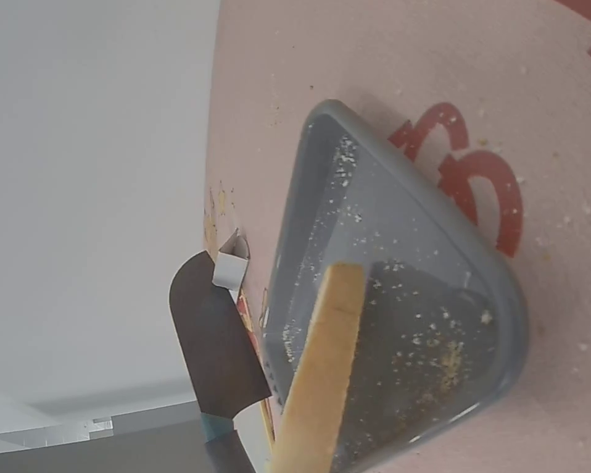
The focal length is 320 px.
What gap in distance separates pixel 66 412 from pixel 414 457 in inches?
65.96

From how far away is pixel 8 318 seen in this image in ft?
1.890

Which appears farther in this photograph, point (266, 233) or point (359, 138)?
point (266, 233)

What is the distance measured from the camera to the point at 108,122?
38.8 centimetres

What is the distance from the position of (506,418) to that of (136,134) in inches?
18.99

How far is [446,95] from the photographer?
0.261ft

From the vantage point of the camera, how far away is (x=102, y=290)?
62.8 centimetres

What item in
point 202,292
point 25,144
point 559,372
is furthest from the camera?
point 25,144

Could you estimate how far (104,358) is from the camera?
85.4cm

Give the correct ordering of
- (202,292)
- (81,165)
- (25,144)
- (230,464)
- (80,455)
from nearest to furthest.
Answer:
(230,464), (202,292), (25,144), (81,165), (80,455)

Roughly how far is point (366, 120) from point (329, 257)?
54 millimetres

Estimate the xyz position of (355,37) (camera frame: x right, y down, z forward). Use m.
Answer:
(0.021, -0.075, 0.115)

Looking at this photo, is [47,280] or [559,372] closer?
[559,372]

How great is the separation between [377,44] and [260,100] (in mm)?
130

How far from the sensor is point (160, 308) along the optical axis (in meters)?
0.751

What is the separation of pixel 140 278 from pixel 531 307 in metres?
0.703

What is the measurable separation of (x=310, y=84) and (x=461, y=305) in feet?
0.401

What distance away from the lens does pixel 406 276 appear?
3.52 inches

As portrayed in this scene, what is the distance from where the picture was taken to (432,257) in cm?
8.1

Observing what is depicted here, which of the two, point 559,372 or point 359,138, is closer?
point 559,372

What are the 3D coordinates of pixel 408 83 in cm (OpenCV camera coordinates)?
(3.3, -4.7, 9.2)

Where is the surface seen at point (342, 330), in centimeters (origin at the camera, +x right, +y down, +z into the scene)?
(1.3, 2.5, 8.2)

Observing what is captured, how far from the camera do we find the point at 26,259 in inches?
19.23
